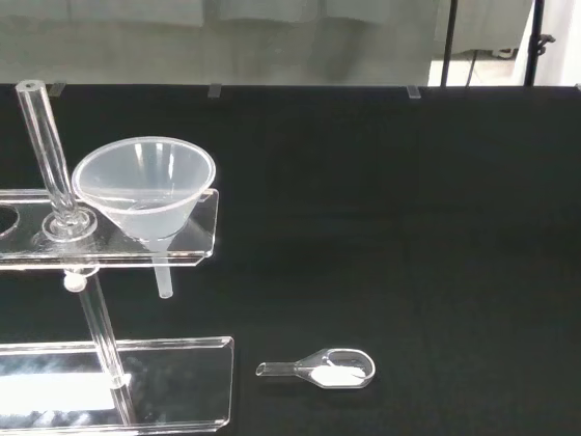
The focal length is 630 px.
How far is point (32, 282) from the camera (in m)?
0.650
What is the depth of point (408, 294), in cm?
66.4
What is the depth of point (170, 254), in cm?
42.3
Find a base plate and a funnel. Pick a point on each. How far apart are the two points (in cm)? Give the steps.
Base plate: pixel (176, 389), depth ≈ 55.6 cm
Funnel: pixel (145, 186), depth ≈ 45.5 cm
Gap across the image ≈ 16.8 cm
Depth gap = 55.6 - 45.5 = 10.1 cm
Straight-line distance = sqrt(gap across the image^2 + depth gap^2) = sqrt(16.8^2 + 10.1^2) = 19.6 cm
